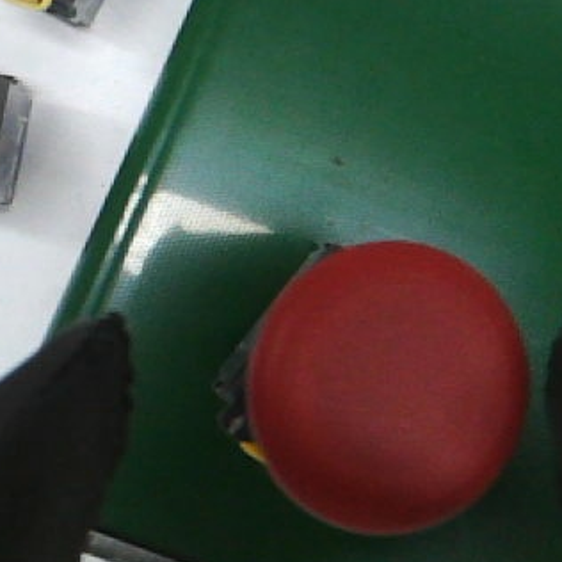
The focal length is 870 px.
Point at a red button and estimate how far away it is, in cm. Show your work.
Position in the image: (390, 374)
Endpoints: (388, 242), (388, 532)
Apparent size = 532 - 242 = 290 px
Physical size: about 3.9 cm
Depth = focal length * physical size / apparent size = 870 * 3.9 / 290 = 11.7 cm
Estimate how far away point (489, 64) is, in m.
0.20
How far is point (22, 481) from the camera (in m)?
0.09
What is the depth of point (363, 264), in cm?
12.2
